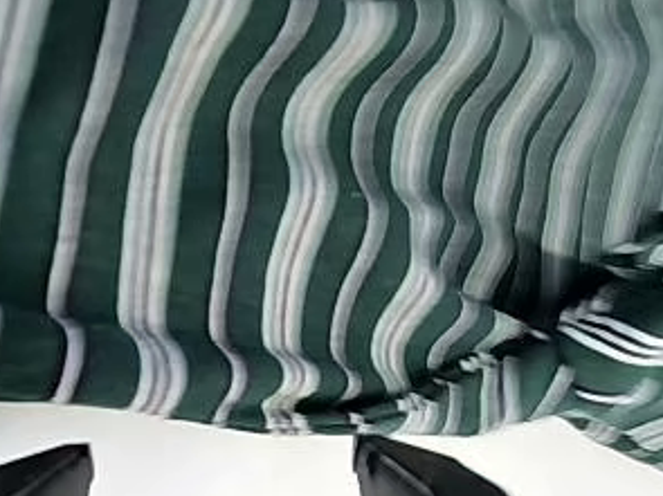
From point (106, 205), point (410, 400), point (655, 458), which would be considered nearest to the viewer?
point (106, 205)

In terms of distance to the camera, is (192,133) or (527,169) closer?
(192,133)

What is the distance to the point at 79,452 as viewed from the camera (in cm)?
8.8

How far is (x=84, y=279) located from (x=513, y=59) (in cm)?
15.7

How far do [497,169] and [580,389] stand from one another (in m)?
0.079

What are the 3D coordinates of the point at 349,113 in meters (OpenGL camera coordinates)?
(0.004, 0.032, -0.180)

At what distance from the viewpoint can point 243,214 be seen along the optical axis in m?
0.155

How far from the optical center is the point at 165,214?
0.471 ft

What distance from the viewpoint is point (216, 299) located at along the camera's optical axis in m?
0.150

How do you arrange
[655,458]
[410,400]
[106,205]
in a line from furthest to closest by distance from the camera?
[655,458] → [410,400] → [106,205]

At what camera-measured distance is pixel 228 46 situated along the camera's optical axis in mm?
153

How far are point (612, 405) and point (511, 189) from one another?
0.085m

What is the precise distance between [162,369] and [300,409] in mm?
40

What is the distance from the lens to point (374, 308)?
18.0 centimetres

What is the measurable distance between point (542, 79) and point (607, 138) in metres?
0.042

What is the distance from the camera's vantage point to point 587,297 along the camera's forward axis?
250mm

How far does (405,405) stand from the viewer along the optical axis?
0.608 feet

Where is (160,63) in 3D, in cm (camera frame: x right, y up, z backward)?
(-3.5, 3.7, -14.5)

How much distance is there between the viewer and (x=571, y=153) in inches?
10.02

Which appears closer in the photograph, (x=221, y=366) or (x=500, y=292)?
(x=221, y=366)

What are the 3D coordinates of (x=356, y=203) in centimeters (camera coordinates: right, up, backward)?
(0.6, 1.1, -17.6)

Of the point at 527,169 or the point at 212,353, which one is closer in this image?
the point at 212,353
